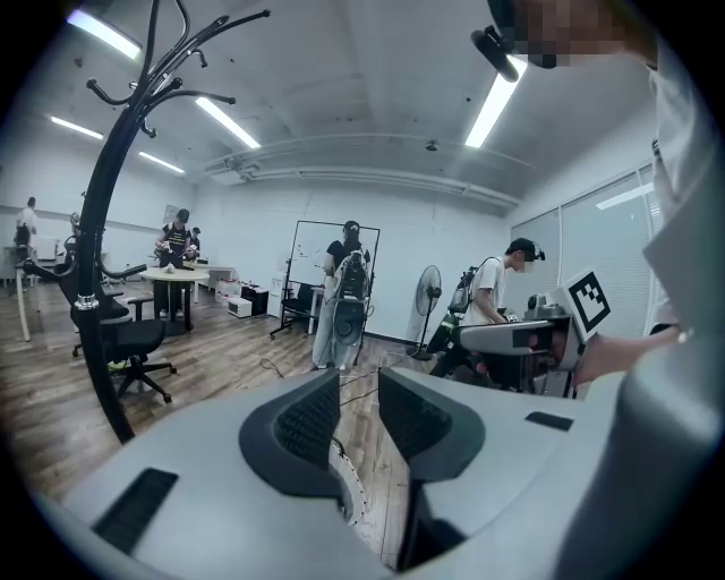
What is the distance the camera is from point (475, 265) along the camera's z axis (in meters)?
2.735

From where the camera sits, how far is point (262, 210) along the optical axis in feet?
10.803

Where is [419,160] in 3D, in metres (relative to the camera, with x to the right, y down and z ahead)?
(1.055, -2.305, 2.576)

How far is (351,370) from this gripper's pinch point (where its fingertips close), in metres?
1.944

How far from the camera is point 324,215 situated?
3109 mm

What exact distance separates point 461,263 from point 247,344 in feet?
11.526

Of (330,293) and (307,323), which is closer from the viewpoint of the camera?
(330,293)

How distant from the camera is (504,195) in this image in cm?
212.5

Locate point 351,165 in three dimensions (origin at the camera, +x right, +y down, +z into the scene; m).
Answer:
(-0.171, -2.306, 2.826)

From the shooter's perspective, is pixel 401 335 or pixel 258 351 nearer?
pixel 258 351

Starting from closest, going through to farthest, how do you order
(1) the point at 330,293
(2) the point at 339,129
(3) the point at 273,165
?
(1) the point at 330,293 → (2) the point at 339,129 → (3) the point at 273,165

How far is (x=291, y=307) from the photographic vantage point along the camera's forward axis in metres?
2.543

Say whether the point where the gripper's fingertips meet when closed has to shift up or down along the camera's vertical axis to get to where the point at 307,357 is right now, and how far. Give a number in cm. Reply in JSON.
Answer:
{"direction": "down", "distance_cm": 77.5}

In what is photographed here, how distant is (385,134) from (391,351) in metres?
3.120

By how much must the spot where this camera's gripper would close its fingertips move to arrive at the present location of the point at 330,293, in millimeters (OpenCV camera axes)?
(-313, 1, 1581)

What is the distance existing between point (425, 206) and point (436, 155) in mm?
930

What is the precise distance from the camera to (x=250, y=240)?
3.339 m

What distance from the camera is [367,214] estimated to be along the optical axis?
118.21 inches

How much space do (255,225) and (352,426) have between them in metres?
3.991

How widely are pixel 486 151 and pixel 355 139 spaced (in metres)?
2.117

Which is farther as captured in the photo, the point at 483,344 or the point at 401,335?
the point at 401,335

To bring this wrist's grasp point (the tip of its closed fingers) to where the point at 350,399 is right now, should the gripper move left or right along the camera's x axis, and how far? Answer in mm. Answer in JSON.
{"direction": "left", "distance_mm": 98}

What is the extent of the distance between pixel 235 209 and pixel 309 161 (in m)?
2.178

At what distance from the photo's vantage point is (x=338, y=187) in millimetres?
3072

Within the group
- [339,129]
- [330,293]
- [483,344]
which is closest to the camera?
[483,344]

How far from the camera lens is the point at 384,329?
119.28 inches

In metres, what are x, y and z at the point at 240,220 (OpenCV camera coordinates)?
(-2.800, -1.595, 3.382)
